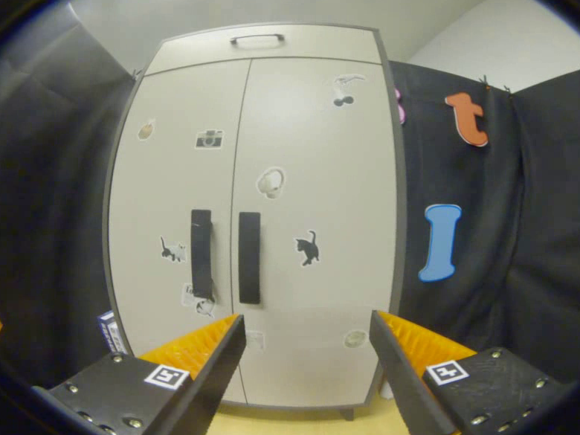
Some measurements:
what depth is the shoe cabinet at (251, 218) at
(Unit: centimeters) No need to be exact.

33

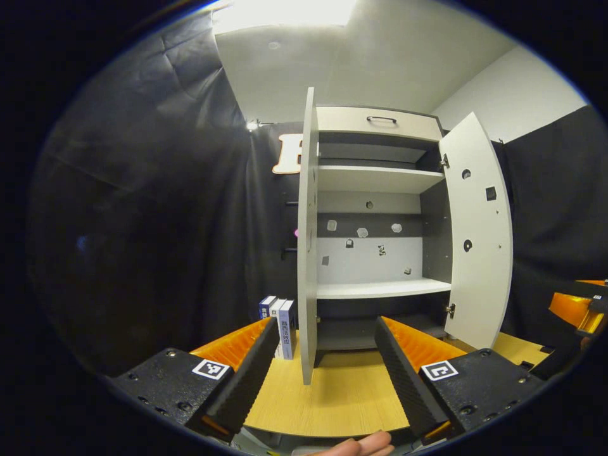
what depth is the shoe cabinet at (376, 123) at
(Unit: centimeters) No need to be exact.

54

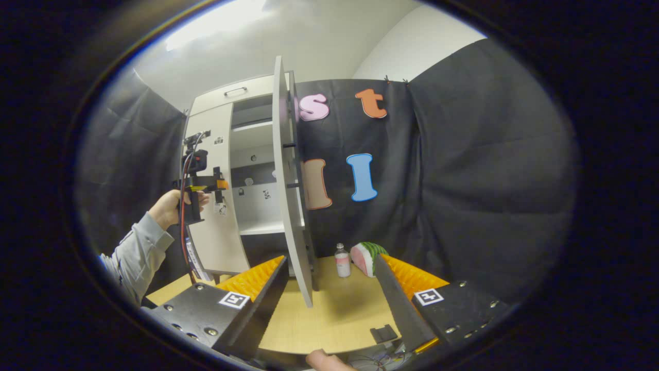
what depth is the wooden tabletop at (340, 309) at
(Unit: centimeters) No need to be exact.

45

